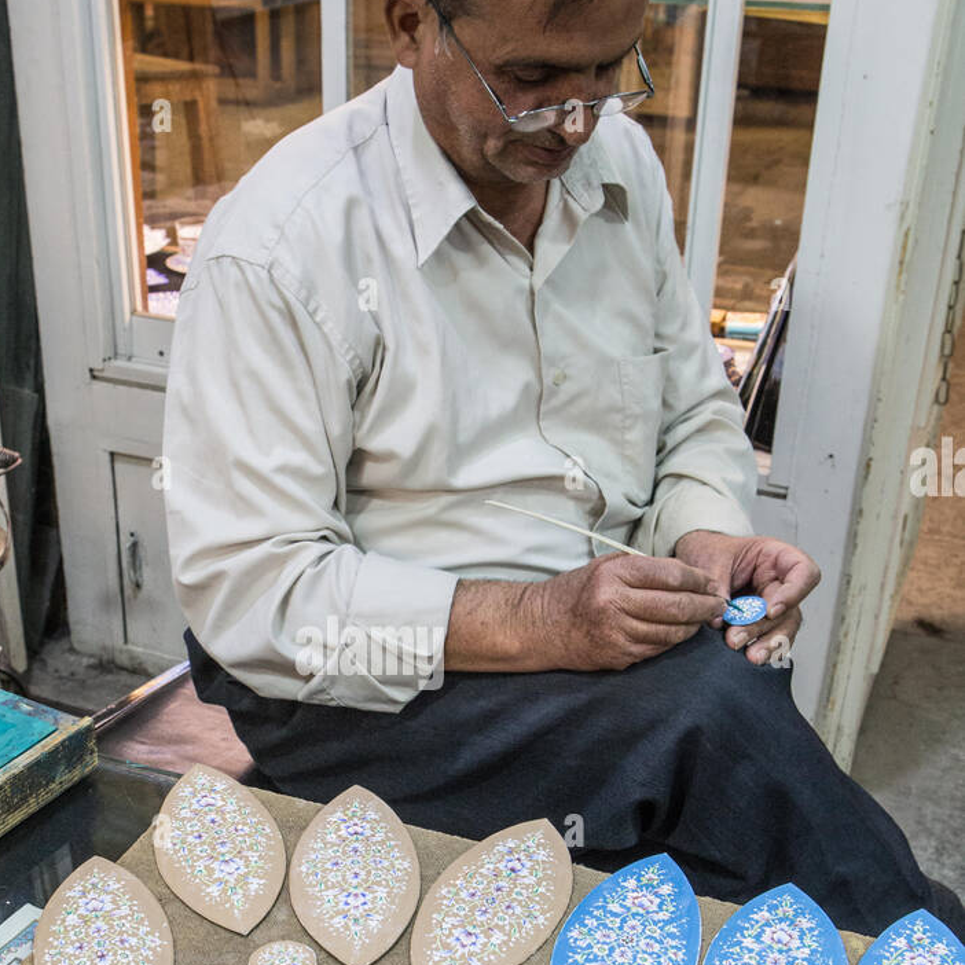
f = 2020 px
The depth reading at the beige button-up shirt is 1.25m.
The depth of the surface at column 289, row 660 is 1.22m.
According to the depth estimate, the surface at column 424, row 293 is 1.24m from the camera.
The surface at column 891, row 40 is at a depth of 1.49m.
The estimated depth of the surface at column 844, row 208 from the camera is 1.56m.
